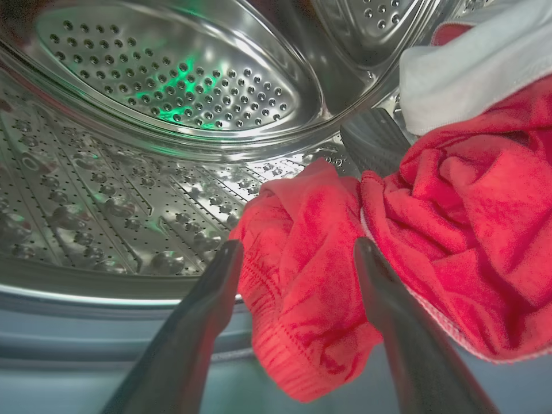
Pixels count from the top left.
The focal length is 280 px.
1. how far away is the surface at <7, 380> from the camera in this shot
(A) 5.6 centimetres
(B) 2.7 centimetres
(C) 11.6 centimetres
(D) 1.3 centimetres
C
2. How far off is the surface at <8, 373> from whoever took this picture?
(A) 38.5 centimetres
(B) 17.5 centimetres
(C) 11.8 centimetres
(D) 25.9 centimetres
C
3. Would you say the surface at <0, 378> sits under 5 centimetres away from the camera?
(A) Yes
(B) No
B
